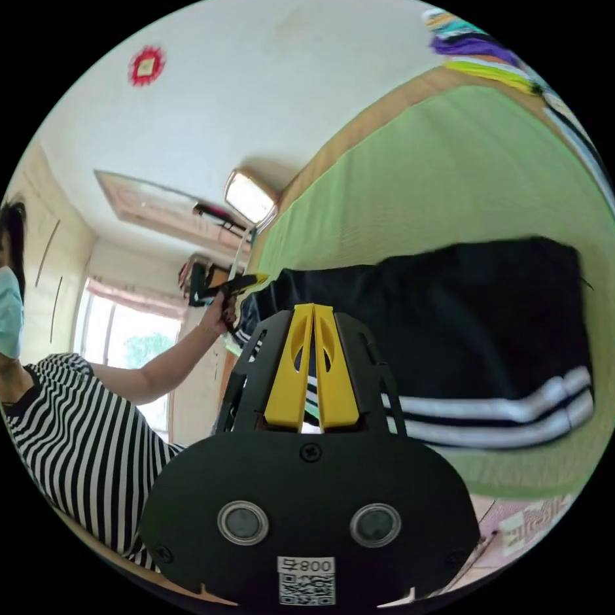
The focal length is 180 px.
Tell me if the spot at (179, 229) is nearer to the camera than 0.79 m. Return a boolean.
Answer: False
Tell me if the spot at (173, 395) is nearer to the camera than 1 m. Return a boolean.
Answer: False
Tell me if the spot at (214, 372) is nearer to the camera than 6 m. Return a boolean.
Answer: True
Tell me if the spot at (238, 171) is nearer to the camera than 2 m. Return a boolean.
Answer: True
